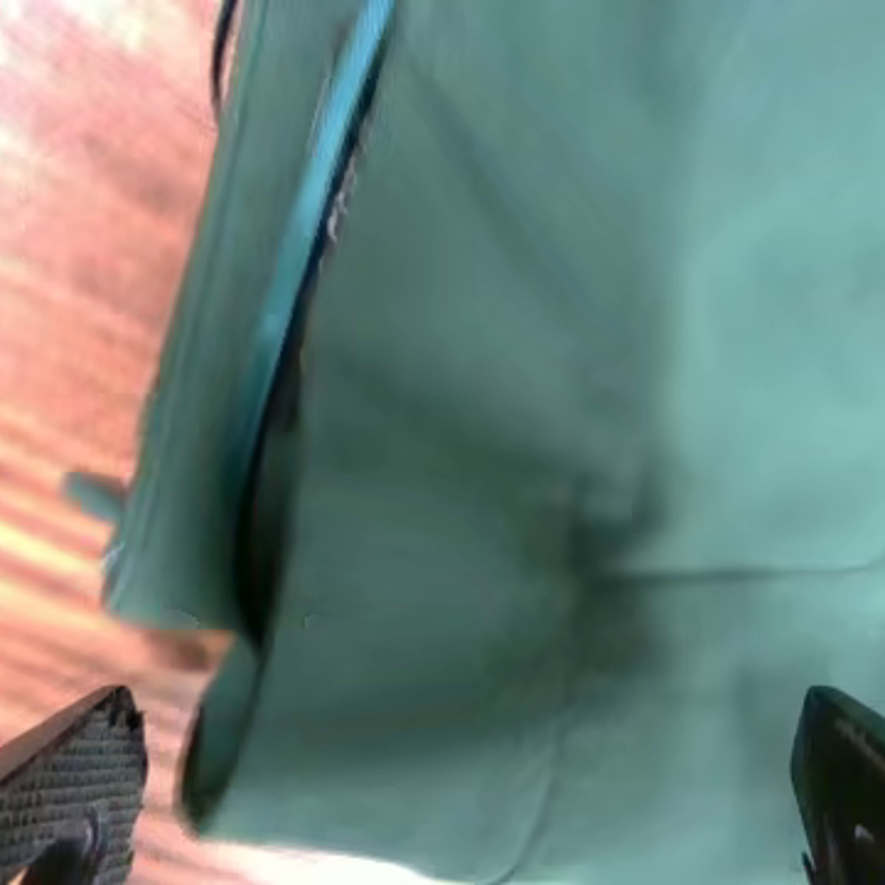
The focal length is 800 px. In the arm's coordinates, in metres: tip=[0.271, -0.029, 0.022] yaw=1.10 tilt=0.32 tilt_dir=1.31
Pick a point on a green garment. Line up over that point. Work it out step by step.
Green garment: at (782, 419)
Where the gripper would land: (412, 602)
Gap right in the picture: about 0.062 m
Gap up in the picture: about 0.023 m
Picture right, in the arm's axes = (cos(yaw), sin(yaw)) = (cos(1.10), sin(1.10)) = (0.454, 0.891)
Picture up, in the arm's axes = (-sin(yaw), cos(yaw)) = (-0.891, 0.454)
Move = gap right * picture right + gap up * picture up = 0.062 * (0.454, 0.891) + 0.023 * (-0.891, 0.454) = (0.008, 0.066) m
Goal = tip + move = (0.271, -0.029) + (0.008, 0.066) = (0.279, 0.037) m
Length of the move = sqrt(0.008^2 + 0.066^2) = 0.066 m
Lined up before moving (within 0.02 m)? 0.066 >= 0.02, so no
